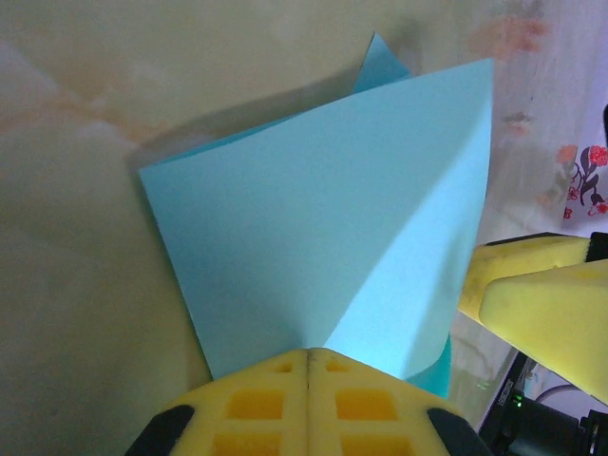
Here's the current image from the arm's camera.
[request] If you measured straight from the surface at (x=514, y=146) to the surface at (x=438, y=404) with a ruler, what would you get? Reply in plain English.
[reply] The surface at (x=438, y=404) lies at a distance from the surface at (x=514, y=146) of about 21.3 centimeters.
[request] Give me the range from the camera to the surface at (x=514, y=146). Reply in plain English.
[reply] The camera's distance to the surface at (x=514, y=146) comes out to 23.0 centimeters.
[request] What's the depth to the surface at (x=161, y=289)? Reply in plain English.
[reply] Along the camera's viewing axis, the surface at (x=161, y=289) is 6.2 centimeters out.
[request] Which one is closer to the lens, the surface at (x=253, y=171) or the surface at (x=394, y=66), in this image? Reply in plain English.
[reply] Looking at the surface at (x=253, y=171) and the surface at (x=394, y=66), what sits nearer the lens is the surface at (x=253, y=171).
